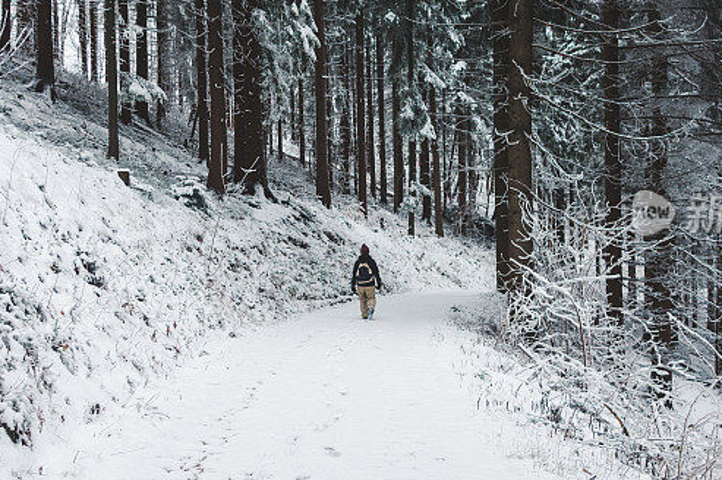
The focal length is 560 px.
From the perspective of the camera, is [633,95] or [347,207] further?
[347,207]

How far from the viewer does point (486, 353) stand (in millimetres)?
9376

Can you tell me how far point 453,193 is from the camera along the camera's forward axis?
38.9 meters

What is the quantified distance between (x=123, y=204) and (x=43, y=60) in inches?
477

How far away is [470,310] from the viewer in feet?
50.1

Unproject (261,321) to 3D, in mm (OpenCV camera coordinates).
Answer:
(-2169, 1751, 12251)

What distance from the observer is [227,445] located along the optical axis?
5420 mm

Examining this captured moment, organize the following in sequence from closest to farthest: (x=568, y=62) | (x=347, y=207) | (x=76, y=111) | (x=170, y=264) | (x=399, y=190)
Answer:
(x=170, y=264)
(x=568, y=62)
(x=76, y=111)
(x=347, y=207)
(x=399, y=190)

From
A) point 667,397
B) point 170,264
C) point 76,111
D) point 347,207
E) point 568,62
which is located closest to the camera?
point 667,397

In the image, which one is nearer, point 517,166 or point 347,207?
point 517,166

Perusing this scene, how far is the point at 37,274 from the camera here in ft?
21.4

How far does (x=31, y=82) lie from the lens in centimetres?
1949

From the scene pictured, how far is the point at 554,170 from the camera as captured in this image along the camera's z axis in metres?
13.7

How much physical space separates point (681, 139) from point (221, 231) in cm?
1067

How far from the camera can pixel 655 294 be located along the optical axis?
10939mm

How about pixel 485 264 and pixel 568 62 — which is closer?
pixel 568 62

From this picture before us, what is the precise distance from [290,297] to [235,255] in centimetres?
202

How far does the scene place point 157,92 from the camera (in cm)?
1765

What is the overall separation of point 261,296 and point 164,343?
505 centimetres

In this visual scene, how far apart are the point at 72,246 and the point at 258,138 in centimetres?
1033

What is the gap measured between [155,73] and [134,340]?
36.0 meters

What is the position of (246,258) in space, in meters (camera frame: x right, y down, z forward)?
(-2.84, 0.43, 13.89)

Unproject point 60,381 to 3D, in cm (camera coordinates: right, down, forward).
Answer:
(-300, 140, 570)
